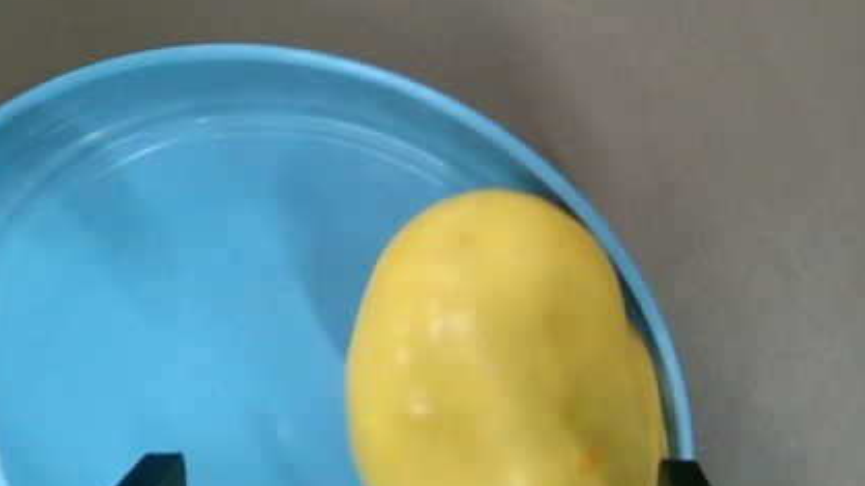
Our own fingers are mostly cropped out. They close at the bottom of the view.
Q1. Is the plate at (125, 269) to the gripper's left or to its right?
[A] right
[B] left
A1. [B]

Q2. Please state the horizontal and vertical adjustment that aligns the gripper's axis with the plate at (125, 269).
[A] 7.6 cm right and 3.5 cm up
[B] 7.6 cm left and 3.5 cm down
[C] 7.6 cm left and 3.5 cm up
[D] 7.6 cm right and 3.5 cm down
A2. [C]

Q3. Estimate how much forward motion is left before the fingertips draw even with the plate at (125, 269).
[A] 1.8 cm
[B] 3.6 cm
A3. [B]

